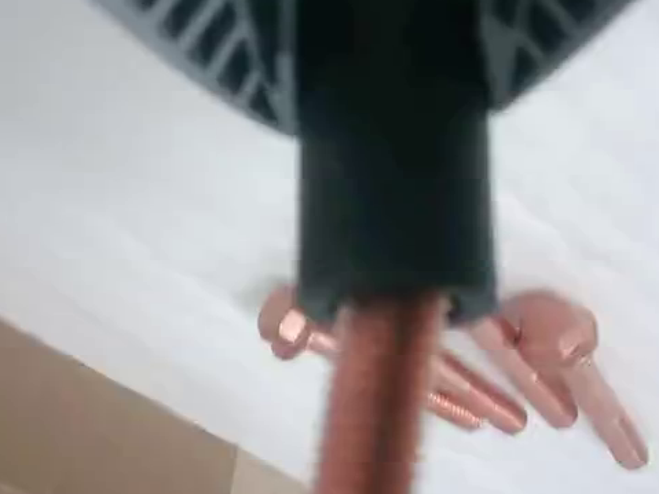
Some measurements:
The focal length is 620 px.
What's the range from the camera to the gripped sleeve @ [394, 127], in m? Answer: 0.105 m from the camera.
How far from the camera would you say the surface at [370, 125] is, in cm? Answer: Depth: 10.6 cm.
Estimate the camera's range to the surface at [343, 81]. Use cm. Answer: Roughly 11.0 cm from the viewpoint.
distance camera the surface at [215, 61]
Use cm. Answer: It's about 10.3 cm away.
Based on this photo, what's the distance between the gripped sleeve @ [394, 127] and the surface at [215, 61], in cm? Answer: About 3.2 cm.
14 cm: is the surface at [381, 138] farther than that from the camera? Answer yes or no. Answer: No.
